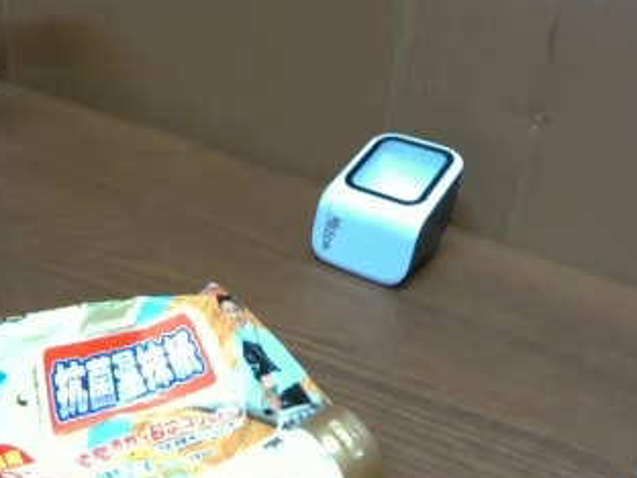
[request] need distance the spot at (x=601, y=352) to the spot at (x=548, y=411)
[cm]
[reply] About 9.9 cm.
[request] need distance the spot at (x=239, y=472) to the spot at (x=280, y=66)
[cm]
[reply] About 53.1 cm.
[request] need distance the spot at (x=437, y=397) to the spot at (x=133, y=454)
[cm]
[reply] About 19.6 cm.
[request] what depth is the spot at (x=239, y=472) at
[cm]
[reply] The spot at (x=239, y=472) sits about 28.8 cm away.
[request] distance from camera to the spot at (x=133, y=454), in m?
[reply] About 0.309 m from the camera.
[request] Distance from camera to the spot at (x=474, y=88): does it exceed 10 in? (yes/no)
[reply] Yes.
